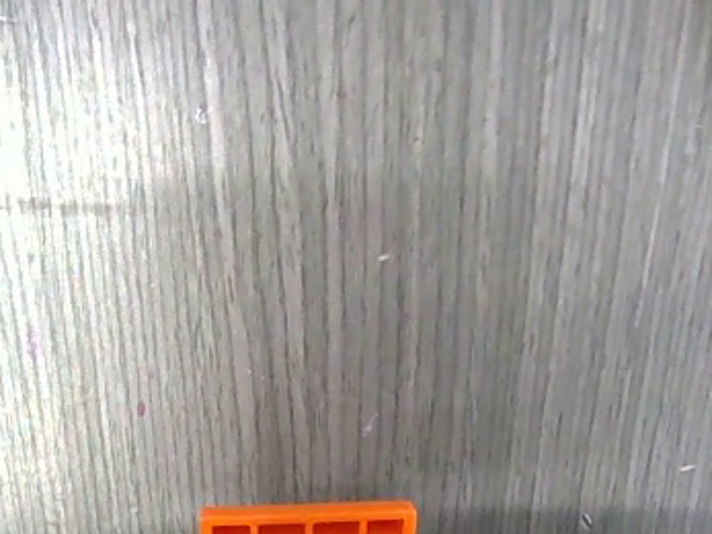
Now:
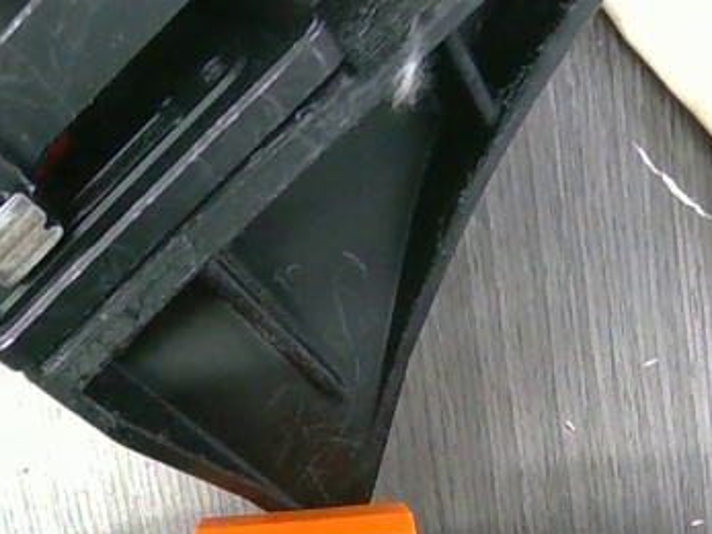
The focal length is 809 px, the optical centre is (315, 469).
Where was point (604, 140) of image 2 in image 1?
[707, 227]
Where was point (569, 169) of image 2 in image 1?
[660, 253]
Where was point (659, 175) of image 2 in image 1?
out of view
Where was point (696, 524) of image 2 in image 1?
out of view
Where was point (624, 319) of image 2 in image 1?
[673, 422]
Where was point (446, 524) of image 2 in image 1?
out of view
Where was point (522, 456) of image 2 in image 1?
out of view
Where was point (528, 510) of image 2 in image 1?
out of view
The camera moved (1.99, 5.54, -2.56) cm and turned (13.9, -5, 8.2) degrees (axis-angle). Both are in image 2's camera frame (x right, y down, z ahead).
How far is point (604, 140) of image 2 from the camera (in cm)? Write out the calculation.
Match in image 1: (707, 227)
Lens distortion: small
Corrected for the turn = (707, 227) rotated by (-13.9, 5, -8.2) degrees = (750, 366)
Disparity in y = 366 − 140 = 226 px
Pixels from centre = 366 − 469 = -103 px
Depth = (focal length × move down − pixels from centre × move ahead) / disparity = (809 × 5.54 − (-103) × (-2.56)) / 226 = (4481.86 − 263.68) / 226 = 4218.18 / 226 = 18.7 cm
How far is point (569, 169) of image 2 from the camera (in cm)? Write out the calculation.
Match in image 1: (660, 253)
Lens distortion: small
Corrected for the turn = (660, 253) rotated by (-13.9, 5, -8.2) degrees = (709, 398)
Disparity in y = 398 − 169 = 229 px
Pixels from centre = 398 − 469 = -71 px
Depth = (focal length × move down − pixels from centre × move ahead) / disparity = (809 × 5.54 − (-71) × (-2.56)) / 229 = (4481.86 − 181.76) / 229 = 4300.1 / 229 = 18.8 cm
